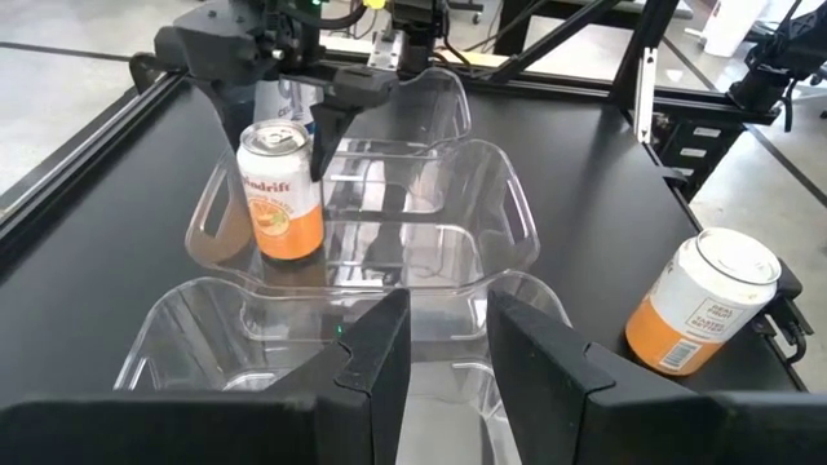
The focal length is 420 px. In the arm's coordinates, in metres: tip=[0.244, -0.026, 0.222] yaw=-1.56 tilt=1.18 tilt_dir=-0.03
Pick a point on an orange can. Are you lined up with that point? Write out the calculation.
Orange can: at (713, 288)
Going straight down, the gripper lands: below the picture
Offset right in the picture ≈ 0.206 m
Offset up in the picture ≈ 0.118 m
Picture right, in the arm's axes = (cos(yaw), sin(yaw)) = (cos(-1.56), sin(-1.56)) = (0.011, -1.000)
Picture up, in the arm's axes = (-sin(yaw), cos(yaw)) = (1.000, 0.011)
Move = offset right · picture right + offset up · picture up = 0.206 · (0.011, -1.000) + 0.118 · (1.000, 0.011) = (0.120, -0.205) m
Goal = tip + move = (0.244, -0.026) + (0.120, -0.205) = (0.364, -0.231) m
Length of the move = √(0.120² + (-0.205)²) = 0.238 m
Lined up (within 0.02 m)? 0.238 ≥ 0.02, so no
